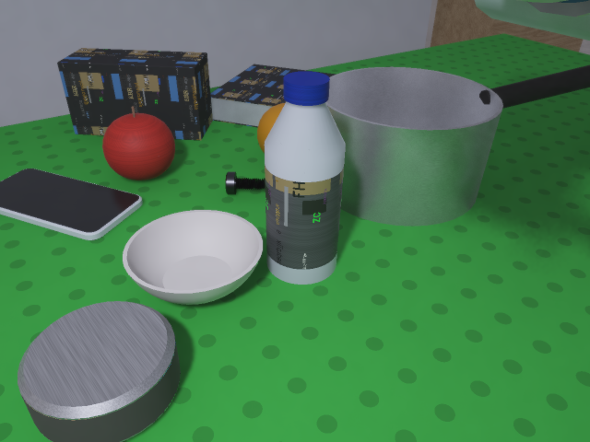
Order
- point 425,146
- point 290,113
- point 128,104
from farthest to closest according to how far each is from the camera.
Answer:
point 128,104
point 425,146
point 290,113

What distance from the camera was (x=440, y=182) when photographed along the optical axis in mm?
425

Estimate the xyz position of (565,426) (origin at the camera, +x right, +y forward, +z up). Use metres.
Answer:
(0.155, 0.282, -0.118)

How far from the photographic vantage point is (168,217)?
1.300ft

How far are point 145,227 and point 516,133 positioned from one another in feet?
1.574

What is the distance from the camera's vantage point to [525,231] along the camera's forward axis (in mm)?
444

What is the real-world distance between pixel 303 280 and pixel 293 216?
0.058 meters

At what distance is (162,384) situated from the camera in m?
0.272

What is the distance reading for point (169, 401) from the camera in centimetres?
28.3

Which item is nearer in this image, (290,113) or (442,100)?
(290,113)

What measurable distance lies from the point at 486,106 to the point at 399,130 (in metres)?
0.138

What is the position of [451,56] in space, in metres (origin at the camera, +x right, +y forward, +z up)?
(0.291, 0.917, 0.306)

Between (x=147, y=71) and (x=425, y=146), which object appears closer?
(x=425, y=146)

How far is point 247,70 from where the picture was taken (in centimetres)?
72.4

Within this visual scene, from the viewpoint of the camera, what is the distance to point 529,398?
297mm

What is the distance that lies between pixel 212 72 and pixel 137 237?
2.275 ft

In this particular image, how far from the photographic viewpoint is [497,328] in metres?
0.345
